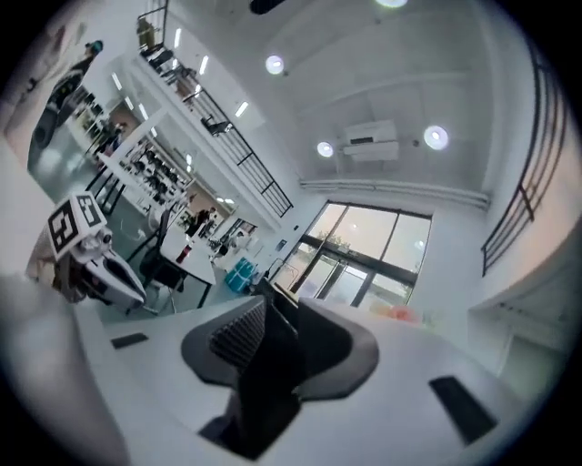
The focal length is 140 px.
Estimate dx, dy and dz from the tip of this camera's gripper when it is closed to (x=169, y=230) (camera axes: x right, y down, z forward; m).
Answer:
(-1.522, -0.046, 1.454)

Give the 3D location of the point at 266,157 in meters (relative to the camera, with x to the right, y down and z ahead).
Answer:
(-0.603, -2.846, 4.959)

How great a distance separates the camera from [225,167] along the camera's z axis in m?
3.66

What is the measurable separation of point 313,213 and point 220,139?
13.483 ft

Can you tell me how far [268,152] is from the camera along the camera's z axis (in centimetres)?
495.7

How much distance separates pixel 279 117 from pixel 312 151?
1882 mm

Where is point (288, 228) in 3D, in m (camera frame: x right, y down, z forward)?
(0.235, -0.051, 5.191)

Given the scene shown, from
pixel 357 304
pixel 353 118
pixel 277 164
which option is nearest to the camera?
pixel 357 304

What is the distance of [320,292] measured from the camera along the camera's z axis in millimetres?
3291

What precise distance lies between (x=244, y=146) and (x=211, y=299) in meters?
4.63

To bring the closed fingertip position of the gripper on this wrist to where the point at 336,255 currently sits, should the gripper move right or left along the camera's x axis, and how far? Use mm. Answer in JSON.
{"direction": "right", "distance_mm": 1521}

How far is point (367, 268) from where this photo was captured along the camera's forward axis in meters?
2.98

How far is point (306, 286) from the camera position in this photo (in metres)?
3.63

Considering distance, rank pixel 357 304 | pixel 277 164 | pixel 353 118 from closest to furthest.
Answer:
pixel 357 304
pixel 353 118
pixel 277 164

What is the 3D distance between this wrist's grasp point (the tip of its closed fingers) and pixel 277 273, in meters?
4.59

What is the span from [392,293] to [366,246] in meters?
1.38

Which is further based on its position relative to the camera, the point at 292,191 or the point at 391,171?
the point at 292,191

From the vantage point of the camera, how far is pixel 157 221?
1.59 meters

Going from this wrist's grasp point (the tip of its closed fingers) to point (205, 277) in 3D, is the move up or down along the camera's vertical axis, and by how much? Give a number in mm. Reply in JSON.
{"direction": "down", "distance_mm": 449}

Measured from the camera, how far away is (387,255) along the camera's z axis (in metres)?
2.85

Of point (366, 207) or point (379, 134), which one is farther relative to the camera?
point (366, 207)

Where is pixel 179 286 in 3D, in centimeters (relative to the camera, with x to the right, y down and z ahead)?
(-111.5, 60.9, 122.8)

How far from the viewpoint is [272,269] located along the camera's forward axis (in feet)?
14.71

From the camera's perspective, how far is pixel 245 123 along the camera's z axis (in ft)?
14.95

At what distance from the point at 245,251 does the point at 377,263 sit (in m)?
4.44

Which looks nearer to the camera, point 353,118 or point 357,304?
point 357,304

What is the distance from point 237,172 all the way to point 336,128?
3.61 m
